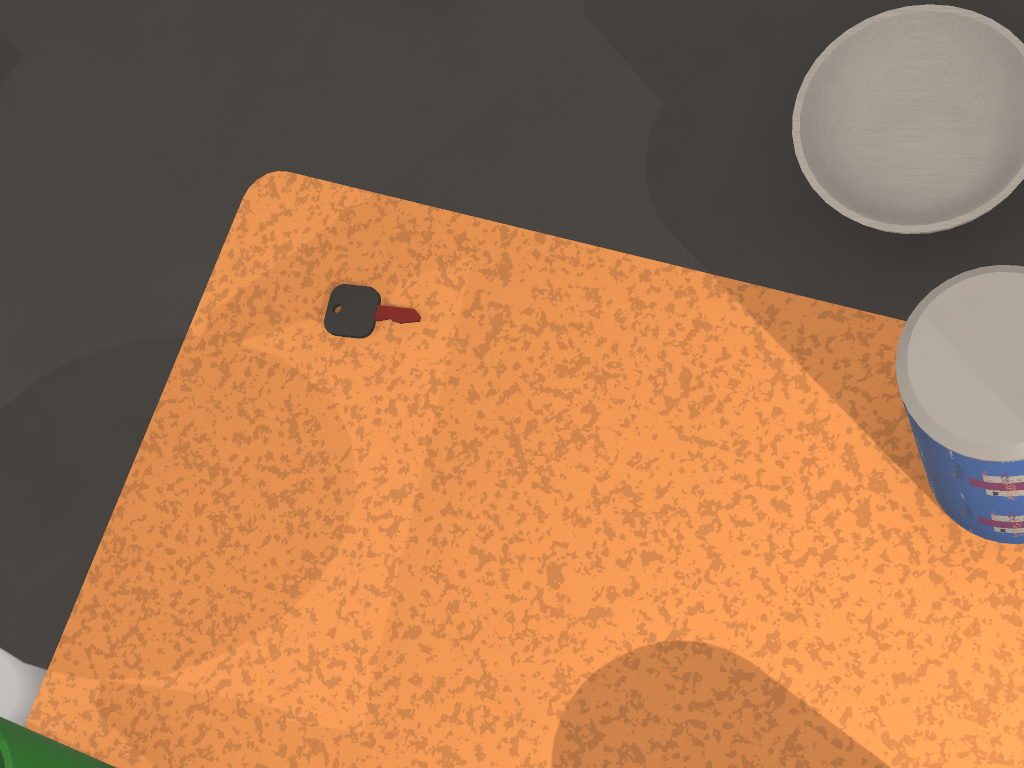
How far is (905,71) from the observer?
735mm

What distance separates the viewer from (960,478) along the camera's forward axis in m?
0.599

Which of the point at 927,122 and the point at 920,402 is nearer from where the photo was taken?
the point at 920,402

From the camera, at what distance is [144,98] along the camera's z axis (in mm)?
855

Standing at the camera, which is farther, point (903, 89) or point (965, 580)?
point (903, 89)

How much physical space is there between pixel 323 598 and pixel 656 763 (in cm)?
15.7

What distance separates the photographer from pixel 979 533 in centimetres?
66.6

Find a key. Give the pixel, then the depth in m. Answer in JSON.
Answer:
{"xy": [361, 312], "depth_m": 0.780}

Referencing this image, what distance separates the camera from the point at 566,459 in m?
0.734

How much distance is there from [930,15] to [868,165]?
0.209 feet

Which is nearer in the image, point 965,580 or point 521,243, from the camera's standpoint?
point 965,580

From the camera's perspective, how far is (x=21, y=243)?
0.850 metres

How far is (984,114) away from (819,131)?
0.216 ft

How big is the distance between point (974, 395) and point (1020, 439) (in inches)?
0.79

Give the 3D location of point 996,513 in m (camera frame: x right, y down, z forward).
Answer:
(0.169, 0.045, 0.627)

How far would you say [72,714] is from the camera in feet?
2.508

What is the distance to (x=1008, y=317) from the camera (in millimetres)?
573

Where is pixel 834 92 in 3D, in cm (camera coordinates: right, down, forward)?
(13.1, -11.8, 73.2)
